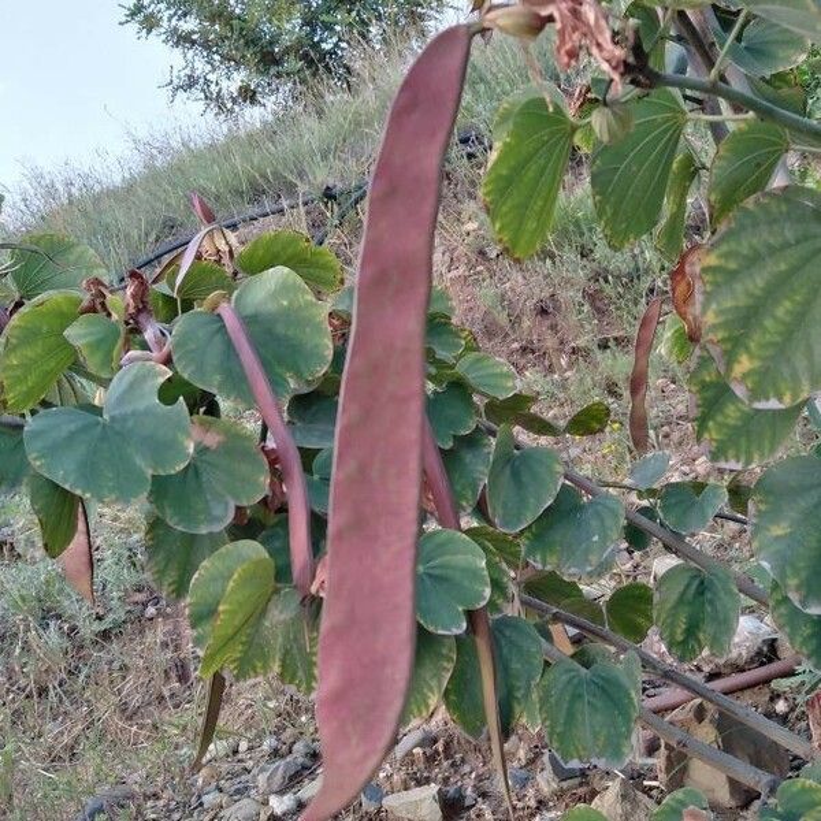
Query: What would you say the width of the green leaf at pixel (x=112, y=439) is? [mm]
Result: Somewhere near 68 mm.
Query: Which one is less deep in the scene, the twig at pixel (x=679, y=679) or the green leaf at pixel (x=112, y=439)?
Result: It's the green leaf.
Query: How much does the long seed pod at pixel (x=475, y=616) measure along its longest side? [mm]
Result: I'd say 159 mm.
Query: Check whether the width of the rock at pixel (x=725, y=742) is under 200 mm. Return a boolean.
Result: True
